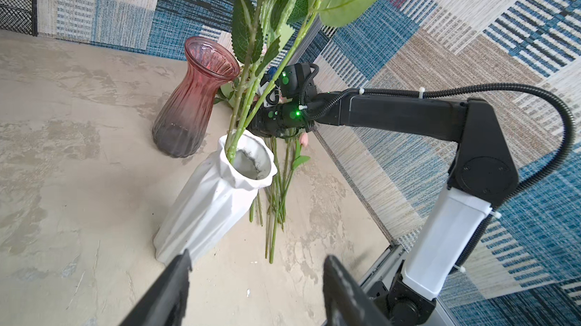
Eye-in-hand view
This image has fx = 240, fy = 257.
(1) fingers to the white vase how far
Use cm.
Solution: 16.2
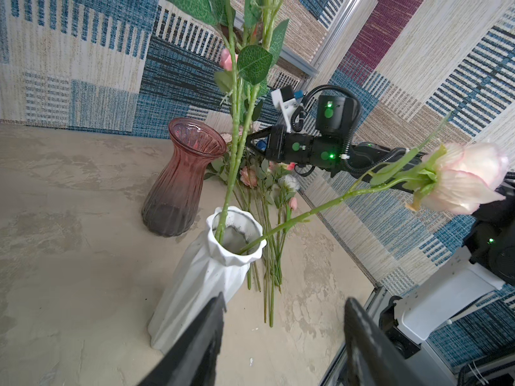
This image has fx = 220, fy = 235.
(2) fingers to the white vase how far
Use cm.
Solution: 15.9
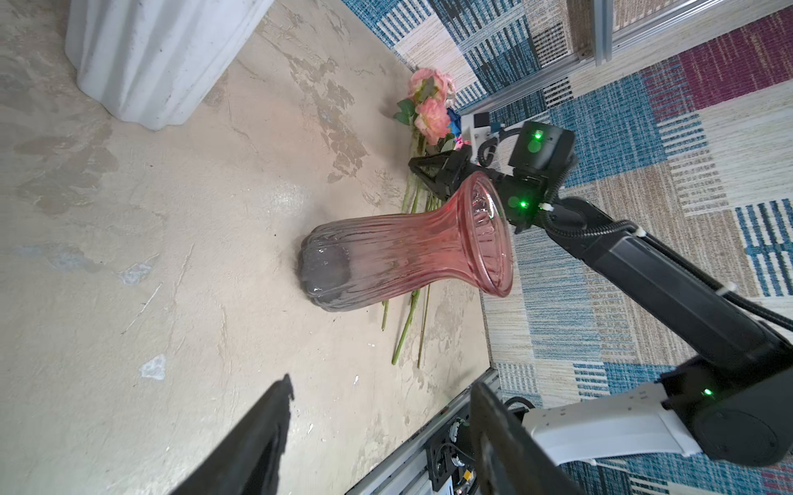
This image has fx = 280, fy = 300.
(3) fingers to the white vase how far
Use cm.
Solution: 22.7
